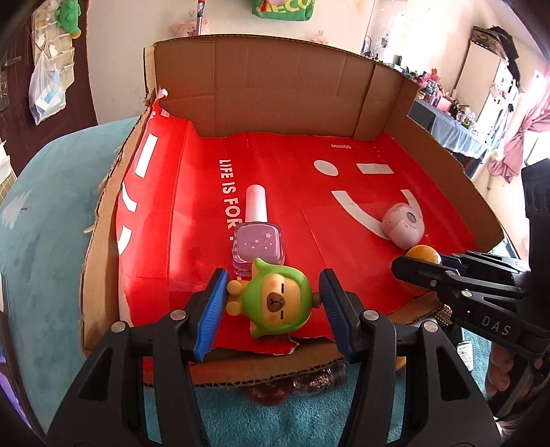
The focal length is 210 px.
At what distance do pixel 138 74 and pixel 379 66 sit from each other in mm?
1266

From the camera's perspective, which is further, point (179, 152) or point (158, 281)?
point (179, 152)

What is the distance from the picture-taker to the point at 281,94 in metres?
0.233

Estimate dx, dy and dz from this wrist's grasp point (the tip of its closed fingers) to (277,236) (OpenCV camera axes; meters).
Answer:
(0.003, -0.023, 0.016)

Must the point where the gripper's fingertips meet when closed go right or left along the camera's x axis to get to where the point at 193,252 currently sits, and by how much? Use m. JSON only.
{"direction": "left", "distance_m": 0.058}

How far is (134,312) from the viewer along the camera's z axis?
9.4cm

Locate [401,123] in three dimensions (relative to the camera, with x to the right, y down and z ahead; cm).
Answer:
(20.6, -15.4, 27.1)

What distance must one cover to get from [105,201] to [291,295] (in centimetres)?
11.5

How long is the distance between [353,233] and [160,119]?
0.763ft

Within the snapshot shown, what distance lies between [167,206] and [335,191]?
0.164 meters

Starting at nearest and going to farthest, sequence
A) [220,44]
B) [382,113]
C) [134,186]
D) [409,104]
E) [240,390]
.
[240,390], [134,186], [220,44], [409,104], [382,113]

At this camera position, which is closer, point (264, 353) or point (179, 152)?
point (264, 353)

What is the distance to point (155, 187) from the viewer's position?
0.152 meters

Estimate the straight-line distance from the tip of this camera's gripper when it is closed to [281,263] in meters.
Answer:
0.013

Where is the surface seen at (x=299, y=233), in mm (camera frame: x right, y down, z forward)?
(22, 11, 174)

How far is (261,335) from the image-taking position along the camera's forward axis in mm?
103

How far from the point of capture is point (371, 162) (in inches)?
11.02

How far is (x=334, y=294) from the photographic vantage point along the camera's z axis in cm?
9.2

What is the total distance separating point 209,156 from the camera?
0.228m

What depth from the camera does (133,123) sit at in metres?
0.282

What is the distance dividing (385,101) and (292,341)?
34.2 centimetres

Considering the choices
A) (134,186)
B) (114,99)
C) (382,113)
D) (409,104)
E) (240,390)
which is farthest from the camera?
(114,99)

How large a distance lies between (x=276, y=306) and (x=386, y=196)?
8.16 inches

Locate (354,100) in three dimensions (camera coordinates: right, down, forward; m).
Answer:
(0.118, -0.172, 0.257)

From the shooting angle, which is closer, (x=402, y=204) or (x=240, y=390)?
(x=240, y=390)

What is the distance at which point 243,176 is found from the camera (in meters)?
0.213

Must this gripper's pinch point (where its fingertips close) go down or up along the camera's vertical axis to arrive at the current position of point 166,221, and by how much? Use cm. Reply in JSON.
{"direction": "up", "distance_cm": 3.3}
